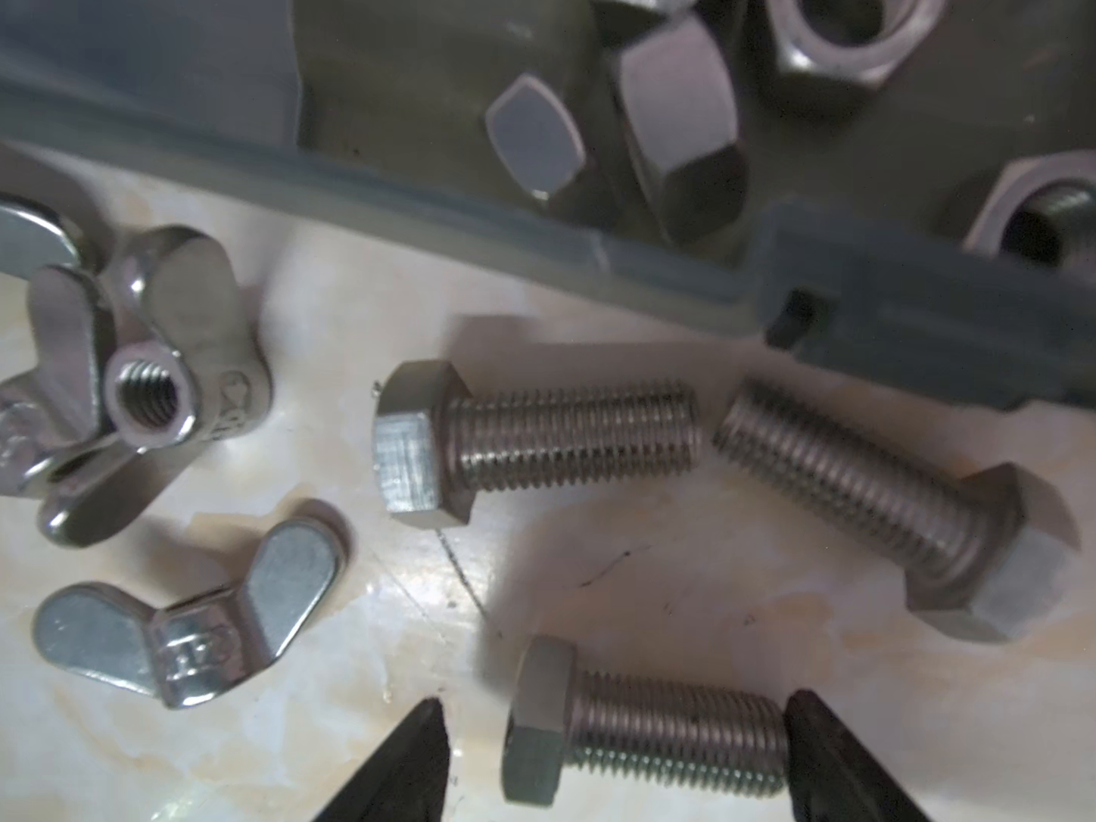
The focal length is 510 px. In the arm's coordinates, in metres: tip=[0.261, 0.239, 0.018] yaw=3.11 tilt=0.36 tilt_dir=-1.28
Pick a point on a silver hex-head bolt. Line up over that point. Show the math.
Silver hex-head bolt: pixel (640, 736)
Where the gripper would land: (624, 733)
Gap right in the image ≈ 0.004 m
Gap up in the image ≈ 0.003 m
Image right, in the arm's axes = (cos(yaw), sin(yaw)) = (cos(3.11), sin(3.11)) = (-1.000, 0.032)
Image up, in the arm's axes = (-sin(yaw), cos(yaw)) = (-0.032, -1.000)
Move = gap right × image right + gap up × image up = 0.004 × (-1.000, 0.032) + 0.003 × (-0.032, -1.000) = (-0.004, -0.003) m
Goal = tip + move = (0.261, 0.239) + (-0.004, -0.003) = (0.257, 0.236) m
Distance to move = √((-0.004)² + (-0.003)²) = 0.005 m
Lined up already (within 0.02 m)? 0.005 < 0.02, so yes
